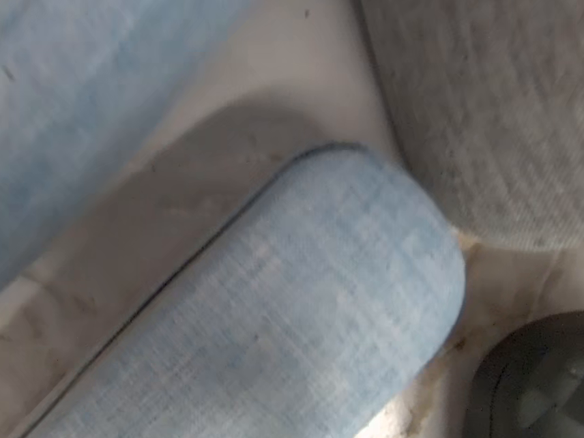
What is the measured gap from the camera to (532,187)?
11.4 centimetres

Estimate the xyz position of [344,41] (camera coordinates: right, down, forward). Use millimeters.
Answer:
(12, -44, 141)

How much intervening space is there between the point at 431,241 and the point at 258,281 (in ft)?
0.120

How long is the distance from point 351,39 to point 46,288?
10.8cm

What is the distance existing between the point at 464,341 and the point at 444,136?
0.069 metres

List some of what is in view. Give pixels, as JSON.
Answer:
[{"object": "light-blue fabric glasses case", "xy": [209, 363]}]

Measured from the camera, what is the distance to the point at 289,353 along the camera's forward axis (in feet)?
0.318

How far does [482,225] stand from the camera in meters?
0.125

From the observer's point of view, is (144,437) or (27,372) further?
(27,372)

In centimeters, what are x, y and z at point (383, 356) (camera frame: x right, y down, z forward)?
(1.8, 2.8, 10.3)

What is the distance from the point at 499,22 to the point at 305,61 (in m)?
0.047

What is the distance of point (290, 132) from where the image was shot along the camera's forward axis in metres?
0.138

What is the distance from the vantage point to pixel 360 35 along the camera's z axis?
14.2cm

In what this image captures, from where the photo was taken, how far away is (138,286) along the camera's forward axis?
127 mm

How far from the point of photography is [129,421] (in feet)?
0.291

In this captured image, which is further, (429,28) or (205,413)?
(429,28)

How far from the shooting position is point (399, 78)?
0.130m

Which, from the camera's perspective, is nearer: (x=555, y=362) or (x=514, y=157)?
(x=514, y=157)
